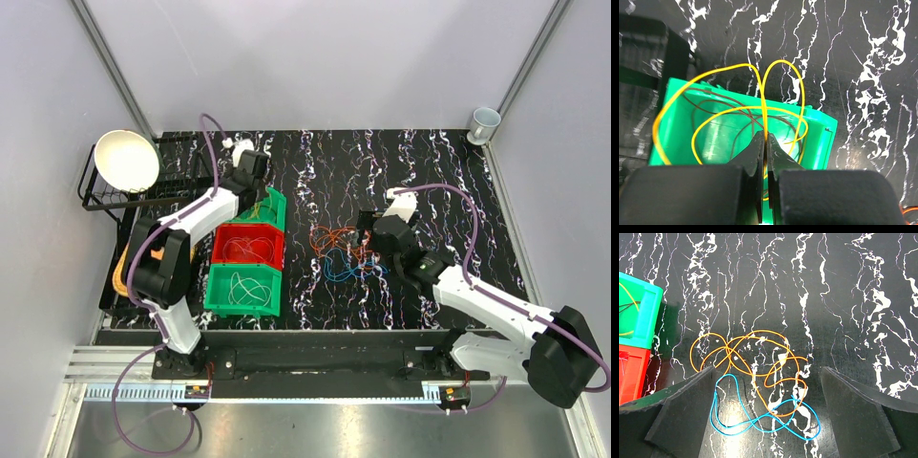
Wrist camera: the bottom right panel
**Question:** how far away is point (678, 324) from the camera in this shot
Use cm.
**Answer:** approximately 35.2 cm

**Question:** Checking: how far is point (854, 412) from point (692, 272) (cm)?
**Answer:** approximately 40.0 cm

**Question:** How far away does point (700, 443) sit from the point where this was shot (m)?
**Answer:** approximately 0.115 m

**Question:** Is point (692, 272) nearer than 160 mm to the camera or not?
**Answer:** no

